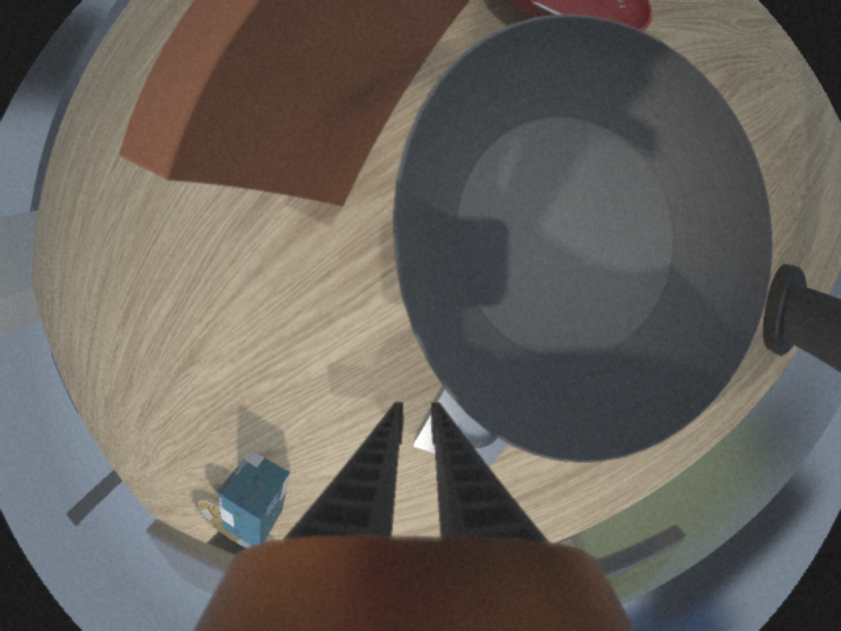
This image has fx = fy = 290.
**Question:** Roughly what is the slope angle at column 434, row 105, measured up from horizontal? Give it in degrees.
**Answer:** approximately 86 degrees

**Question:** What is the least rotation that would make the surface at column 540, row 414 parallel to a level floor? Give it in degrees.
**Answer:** approximately 79 degrees

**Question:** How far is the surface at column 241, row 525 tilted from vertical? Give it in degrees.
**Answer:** approximately 90 degrees

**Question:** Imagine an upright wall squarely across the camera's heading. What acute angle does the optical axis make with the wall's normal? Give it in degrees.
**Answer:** approximately 73 degrees

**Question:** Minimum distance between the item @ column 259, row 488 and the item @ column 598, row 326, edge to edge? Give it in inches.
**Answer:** approximately 7.8 in

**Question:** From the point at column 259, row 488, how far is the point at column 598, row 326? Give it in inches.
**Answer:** approximately 10.9 in

